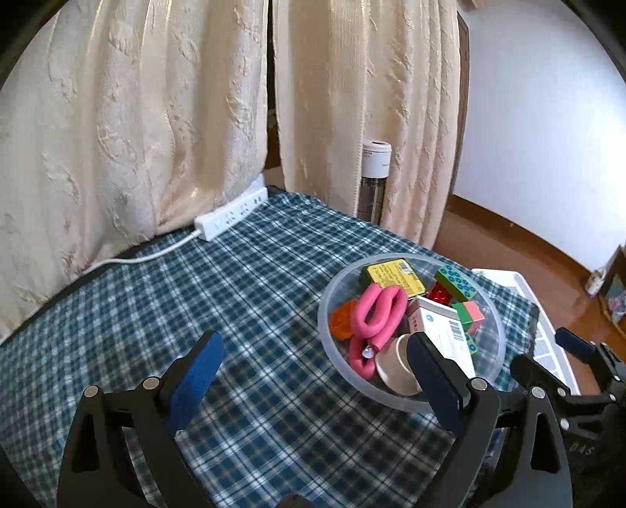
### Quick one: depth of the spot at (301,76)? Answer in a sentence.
The estimated depth of the spot at (301,76) from the camera is 18.1 in.

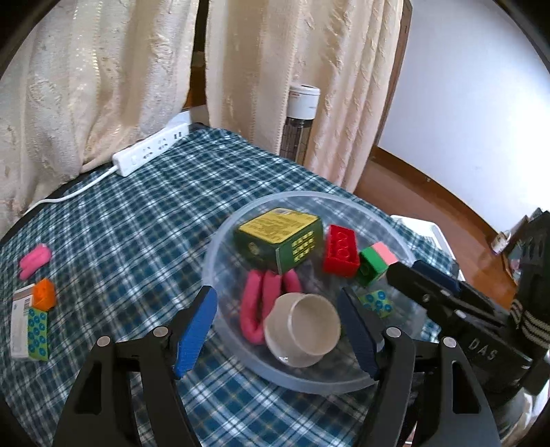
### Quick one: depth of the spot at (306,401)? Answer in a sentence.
The estimated depth of the spot at (306,401) from the camera is 5.2 in.

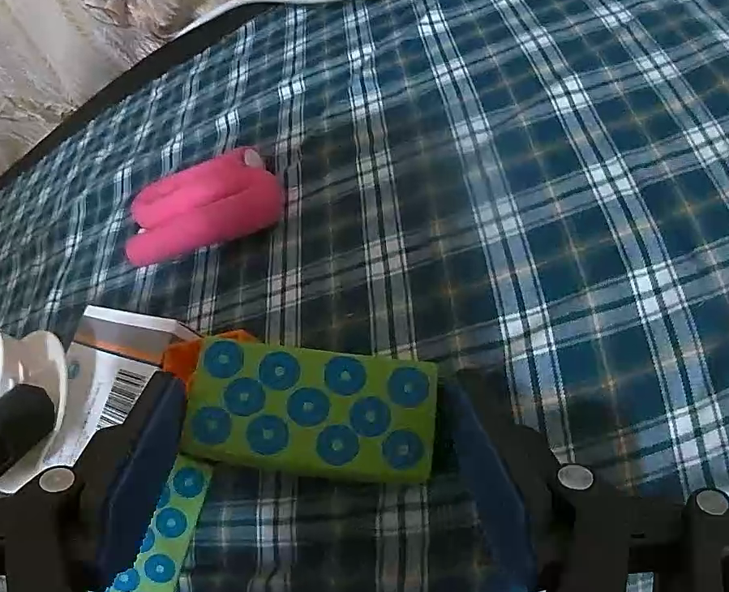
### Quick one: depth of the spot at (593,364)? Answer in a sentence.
The estimated depth of the spot at (593,364) from the camera is 4.6 in.

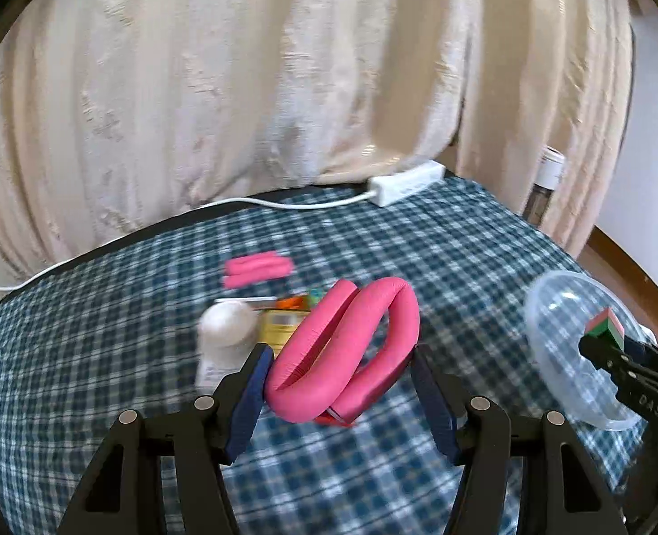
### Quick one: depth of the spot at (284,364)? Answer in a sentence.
The estimated depth of the spot at (284,364) from the camera is 4.0 in.

